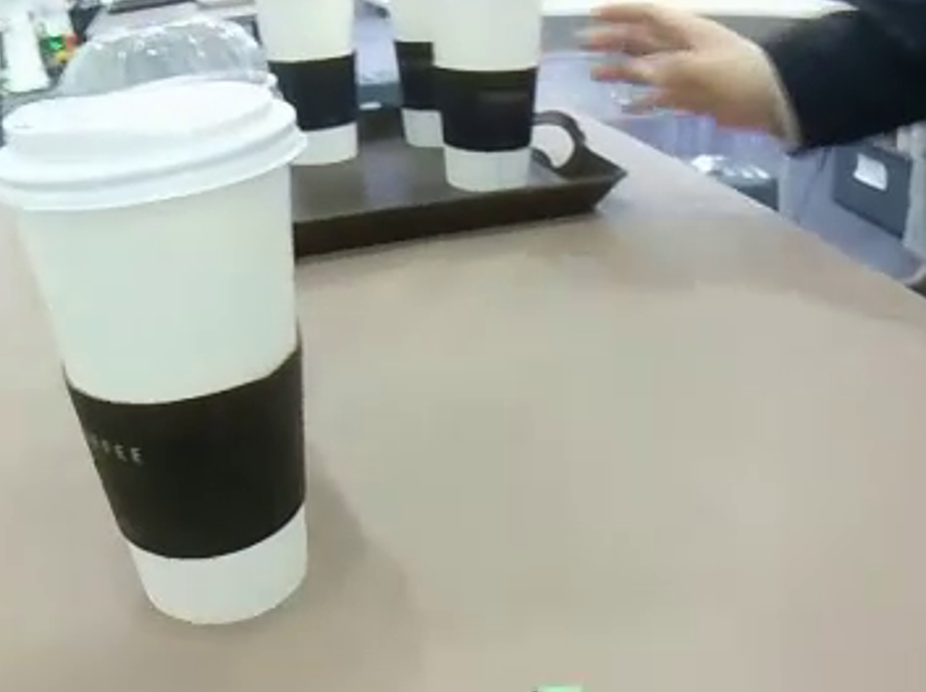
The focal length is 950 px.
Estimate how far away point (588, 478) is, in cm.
37.1
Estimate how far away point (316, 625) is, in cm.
31.1
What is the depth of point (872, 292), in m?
0.507
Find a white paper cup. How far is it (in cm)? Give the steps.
Location: (171, 381)
Edge pixels: (63, 370), (295, 289)
Size in pixels = √((295 - 63)² + (370 - 289)²) = 246 px
Actual size ≈ 7.2 cm
Distance from the camera = focal length · actual size / size in pixels = 950 · 7.2 / 246 = 27.8 cm
